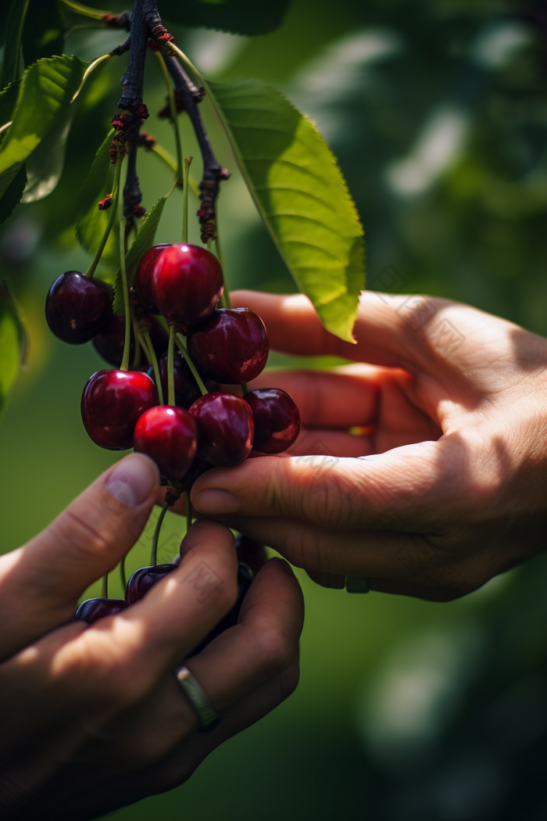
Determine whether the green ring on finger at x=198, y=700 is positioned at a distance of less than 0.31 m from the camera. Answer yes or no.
yes
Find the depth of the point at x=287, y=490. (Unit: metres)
approximately 0.257 m
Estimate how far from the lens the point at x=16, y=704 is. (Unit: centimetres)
approximately 23.1 cm
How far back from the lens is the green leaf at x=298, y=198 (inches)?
approximately 10.1 in
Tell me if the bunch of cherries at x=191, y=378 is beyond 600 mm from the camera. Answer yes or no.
no
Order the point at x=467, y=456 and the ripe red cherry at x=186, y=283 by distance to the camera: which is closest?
the ripe red cherry at x=186, y=283
